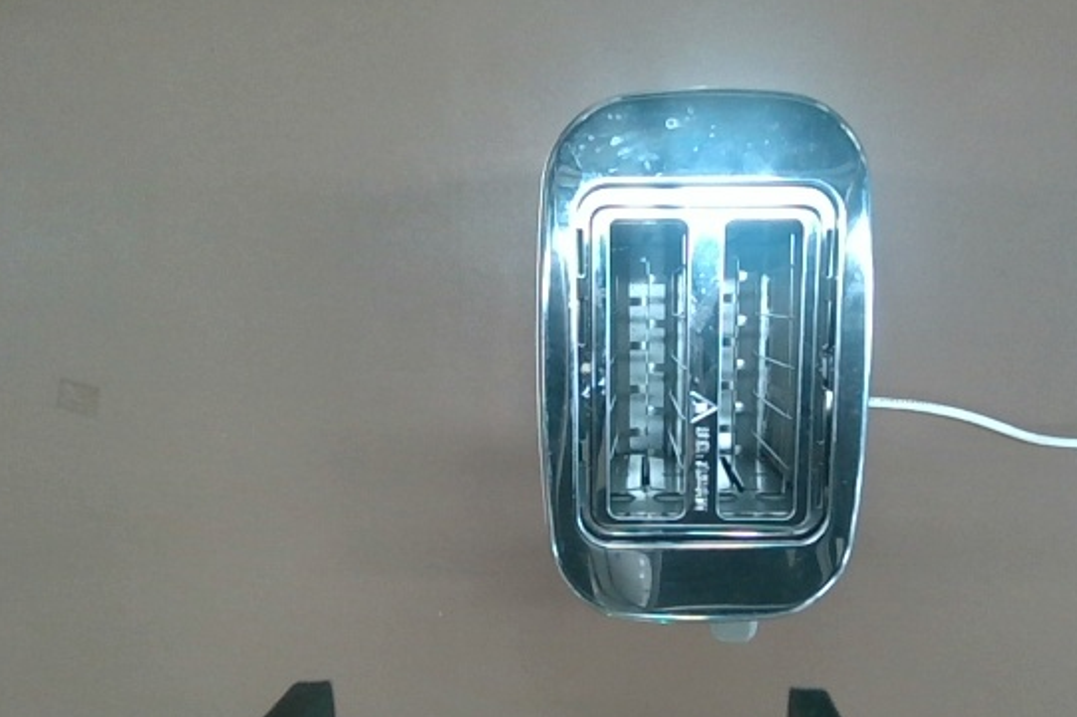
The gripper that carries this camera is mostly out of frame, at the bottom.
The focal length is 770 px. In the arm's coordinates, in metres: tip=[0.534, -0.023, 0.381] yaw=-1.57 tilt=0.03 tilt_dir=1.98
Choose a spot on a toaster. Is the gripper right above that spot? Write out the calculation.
Toaster: pixel (702, 424)
Spot straight below the gripper: (605, 494)
Gap right in the image ≈ 0.047 m
Gap up in the image ≈ 0.033 m
Image right, in the arm's axes = (cos(yaw), sin(yaw)) = (cos(-1.57), sin(-1.57)) = (0.001, -1.000)
Image up, in the arm's axes = (-sin(yaw), cos(yaw)) = (1.000, 0.001)
Move = gap right · image right + gap up · image up = 0.047 · (0.001, -1.000) + 0.033 · (1.000, 0.001) = (0.033, -0.047) m
Goal = tip + move = (0.534, -0.023) + (0.033, -0.047) = (0.567, -0.070) m
Distance to move = √(0.033² + (-0.047)²) = 0.057 m
Lined up (within 0.02 m)? 0.057 ≥ 0.02, so no
